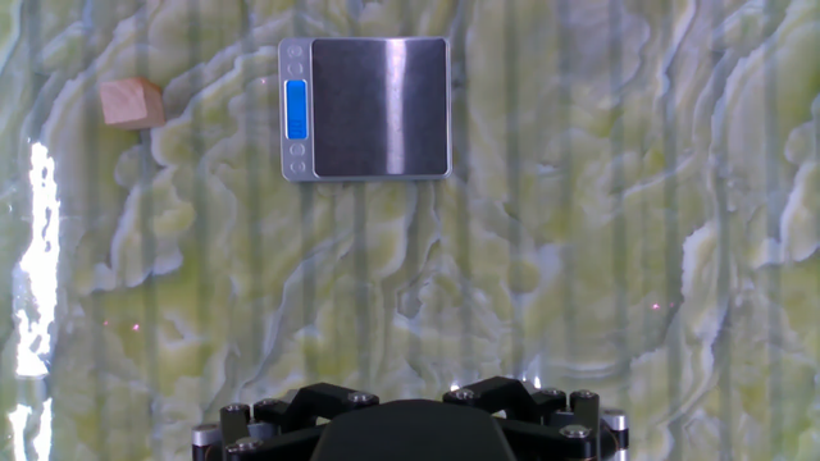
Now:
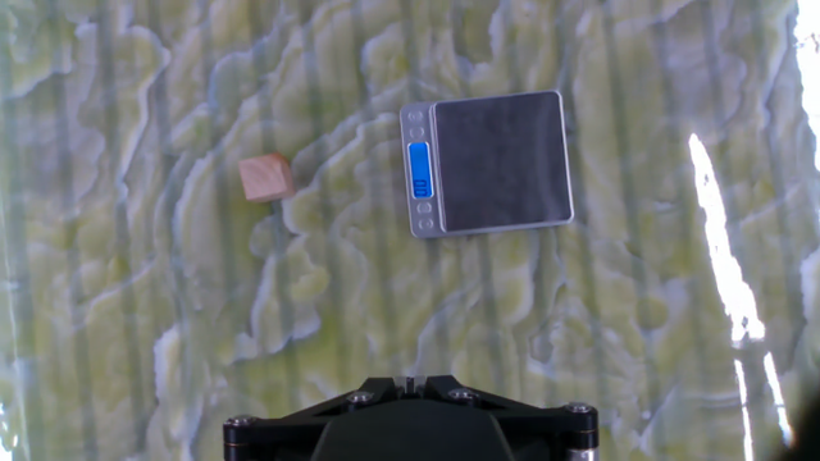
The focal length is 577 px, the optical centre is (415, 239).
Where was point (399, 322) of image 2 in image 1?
[265, 265]
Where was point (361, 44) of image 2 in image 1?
out of view
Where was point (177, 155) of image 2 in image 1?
[47, 74]
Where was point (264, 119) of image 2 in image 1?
[139, 43]
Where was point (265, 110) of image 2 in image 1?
[141, 34]
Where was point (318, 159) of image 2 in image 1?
[192, 89]
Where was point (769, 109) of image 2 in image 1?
[669, 76]
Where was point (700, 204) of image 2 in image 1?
[585, 170]
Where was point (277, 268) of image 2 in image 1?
[141, 200]
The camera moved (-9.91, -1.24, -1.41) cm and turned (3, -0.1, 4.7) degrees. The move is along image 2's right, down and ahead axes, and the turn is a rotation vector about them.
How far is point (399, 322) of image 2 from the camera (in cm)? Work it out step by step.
Same point in image 1: (265, 265)
Lens distortion: small
Corrected for the turn = (265, 265) rotated by (-3, 0.1, -4.7) degrees = (269, 308)
Disparity in x = 269 - 399 = -130 px
Pixels from centre = 269 - 415 = -146 px
Depth = (focal length * move right - pixels from centre * move ahead) / disparity = (577 * (-9.91) - (-146) * (-1.41)) / (-130) = (-5718.07 - 205.86) / (-130) = -5923.93 / (-130) = 45.6 cm
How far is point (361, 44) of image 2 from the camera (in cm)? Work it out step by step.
Same point in image 1: out of view, so can't triangulate
Estimated depth ≈ 46.6 cm
